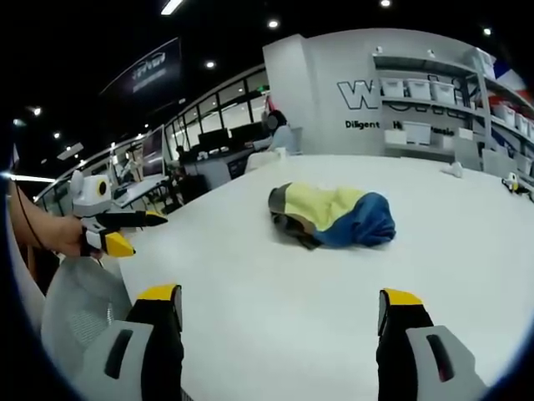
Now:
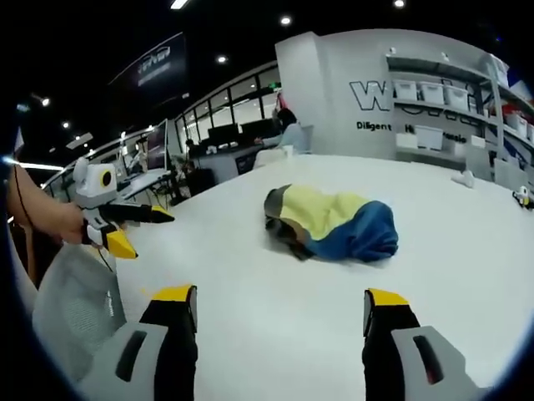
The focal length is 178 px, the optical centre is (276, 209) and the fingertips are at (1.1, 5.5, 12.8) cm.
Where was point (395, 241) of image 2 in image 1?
[392, 226]
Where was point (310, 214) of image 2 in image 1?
[313, 208]
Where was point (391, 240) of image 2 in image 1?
[389, 226]
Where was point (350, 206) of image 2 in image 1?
[350, 199]
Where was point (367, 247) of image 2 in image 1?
[369, 233]
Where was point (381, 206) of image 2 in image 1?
[378, 197]
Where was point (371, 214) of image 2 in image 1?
[370, 204]
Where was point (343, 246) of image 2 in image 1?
[348, 233]
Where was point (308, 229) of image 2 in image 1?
[313, 221]
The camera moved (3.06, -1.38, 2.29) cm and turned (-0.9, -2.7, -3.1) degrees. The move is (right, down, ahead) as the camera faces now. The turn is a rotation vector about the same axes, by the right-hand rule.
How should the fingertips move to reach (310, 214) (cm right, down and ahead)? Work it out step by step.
Match in image 1: (313, 208)
Lens distortion: small
Corrected for the turn = (313, 208) rotated by (0.9, 2.7, 3.1) degrees = (322, 207)
Shift in x = 322 − 310 = 12 px
Pixels from centre = 322 − 276 = 46 px
Depth = (focal length × move right − pixels from centre × move ahead) / shift = (178 × 3.06 − 46 × 2.29) / 12 = (544.68 − 105.34) / 12 = 439.34 / 12 = 36.6 cm
Right of the camera = (x − centre x) × depth / focal length = (310 − 276) × 36.6 / 178 = 7.0 cm
Down from the camera = (y − centre y) × depth / focal length = (214 − 209) × 36.6 / 178 = 1.0 cm
Offset = (right, down, depth) − fingertips = (7.0, 1.0, 36.6) − (1.1, 5.5, 12.8) = (5.9, -4.5, 23.8) cm
Between the fingers? no
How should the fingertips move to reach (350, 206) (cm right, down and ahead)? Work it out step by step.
Match in image 1: (350, 199)
Lens distortion: small
Corrected for the turn = (350, 199) rotated by (0.9, 2.7, 3.1) degrees = (361, 200)
Shift in x = 361 − 350 = 11 px
Pixels from centre = 361 − 276 = 85 px
Depth = (focal length × move right − pixels from centre × move ahead) / shift = (178 × 3.06 − 85 × 2.29) / 11 = (544.68 − 194.65) / 11 = 350.03 / 11 = 31.8 cm
Right of the camera ≈ 14.1 cm
Down from the camera ≈ -0.5 cm
Offset = (right, down, depth) − fingertips = (14.1, -0.5, 31.8) − (1.1, 5.5, 12.8) = (13.0, -6.0, 19.0) cm
Between the fingers? no
